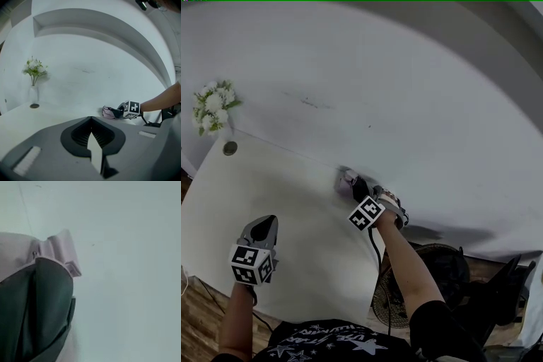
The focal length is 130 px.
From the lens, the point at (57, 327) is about 0.076 metres away.
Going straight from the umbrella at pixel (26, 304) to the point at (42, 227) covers 0.143 metres.
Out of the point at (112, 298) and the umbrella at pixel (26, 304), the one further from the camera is the point at (112, 298).
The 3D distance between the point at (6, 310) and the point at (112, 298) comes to 0.105 metres.
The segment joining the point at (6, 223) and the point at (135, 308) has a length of 0.201 metres.
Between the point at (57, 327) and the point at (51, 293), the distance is 0.022 metres.
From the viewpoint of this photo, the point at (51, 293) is 0.080 metres away.
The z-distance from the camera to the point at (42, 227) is 0.183 metres.
